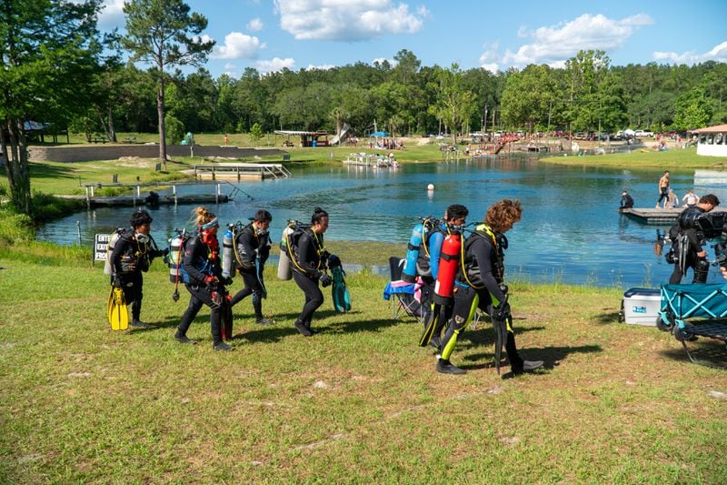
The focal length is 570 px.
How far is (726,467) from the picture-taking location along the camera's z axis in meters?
5.46

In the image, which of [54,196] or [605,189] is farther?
[605,189]

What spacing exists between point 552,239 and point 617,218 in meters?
9.04

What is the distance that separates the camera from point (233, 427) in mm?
6527

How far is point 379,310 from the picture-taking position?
481 inches

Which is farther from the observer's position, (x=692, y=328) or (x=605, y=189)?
(x=605, y=189)

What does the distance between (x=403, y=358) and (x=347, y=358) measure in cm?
86

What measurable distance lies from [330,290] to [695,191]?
43800 millimetres

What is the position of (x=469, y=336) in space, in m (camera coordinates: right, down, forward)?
(1.86, 1.64, 10.00)

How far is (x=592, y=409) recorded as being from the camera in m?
6.77

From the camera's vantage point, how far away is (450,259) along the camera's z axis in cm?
779

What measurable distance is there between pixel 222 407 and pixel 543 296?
979 cm

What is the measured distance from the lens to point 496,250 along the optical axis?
7469 millimetres

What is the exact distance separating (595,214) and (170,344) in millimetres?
35221

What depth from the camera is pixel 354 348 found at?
918cm

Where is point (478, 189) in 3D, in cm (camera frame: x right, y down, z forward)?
(1090, -500, 5409)

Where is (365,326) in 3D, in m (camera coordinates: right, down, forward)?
(0.04, 1.57, 10.70)

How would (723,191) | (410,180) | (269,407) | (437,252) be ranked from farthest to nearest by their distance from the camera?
(410,180) → (723,191) → (437,252) → (269,407)

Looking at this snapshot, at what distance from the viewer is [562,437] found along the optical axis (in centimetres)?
615

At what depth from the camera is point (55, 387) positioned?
25.1ft

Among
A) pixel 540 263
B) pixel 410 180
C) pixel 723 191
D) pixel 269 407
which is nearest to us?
pixel 269 407

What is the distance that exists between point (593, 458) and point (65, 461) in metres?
5.33

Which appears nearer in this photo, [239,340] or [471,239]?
[471,239]
